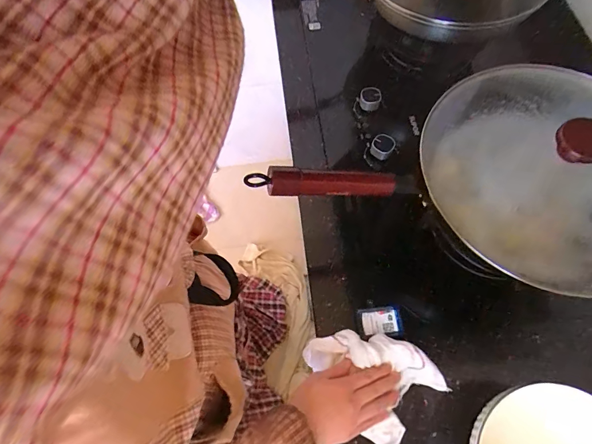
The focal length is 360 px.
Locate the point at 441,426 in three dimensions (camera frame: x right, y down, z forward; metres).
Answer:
(0.203, 0.286, 0.500)

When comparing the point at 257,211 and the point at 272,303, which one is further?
the point at 257,211

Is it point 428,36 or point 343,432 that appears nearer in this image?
point 343,432

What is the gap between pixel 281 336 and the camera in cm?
124.1

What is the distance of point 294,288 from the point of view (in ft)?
4.297

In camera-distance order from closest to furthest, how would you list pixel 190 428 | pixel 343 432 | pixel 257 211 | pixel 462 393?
1. pixel 190 428
2. pixel 343 432
3. pixel 462 393
4. pixel 257 211

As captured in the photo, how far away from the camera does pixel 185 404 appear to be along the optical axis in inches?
10.50

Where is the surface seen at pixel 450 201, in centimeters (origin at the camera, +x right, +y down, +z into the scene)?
(20.9, -2.8, 48.5)

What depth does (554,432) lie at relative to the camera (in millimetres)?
429

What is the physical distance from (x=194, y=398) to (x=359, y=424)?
0.279 m

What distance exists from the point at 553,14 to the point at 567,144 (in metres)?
0.397

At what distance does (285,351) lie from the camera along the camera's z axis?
4.259 ft

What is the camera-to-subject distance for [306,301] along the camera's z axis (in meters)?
1.281

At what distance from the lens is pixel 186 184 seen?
8.5 centimetres

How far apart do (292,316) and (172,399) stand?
41.60 inches

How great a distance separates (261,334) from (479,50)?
1036 millimetres

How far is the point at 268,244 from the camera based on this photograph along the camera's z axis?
4.592ft

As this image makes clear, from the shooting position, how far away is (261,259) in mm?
1346

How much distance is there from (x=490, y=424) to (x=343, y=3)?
26.02 inches

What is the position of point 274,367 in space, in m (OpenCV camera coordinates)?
(-0.078, 0.526, 1.300)

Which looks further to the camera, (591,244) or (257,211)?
(257,211)

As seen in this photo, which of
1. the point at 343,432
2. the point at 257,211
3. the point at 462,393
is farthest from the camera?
the point at 257,211

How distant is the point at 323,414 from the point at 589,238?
420 millimetres
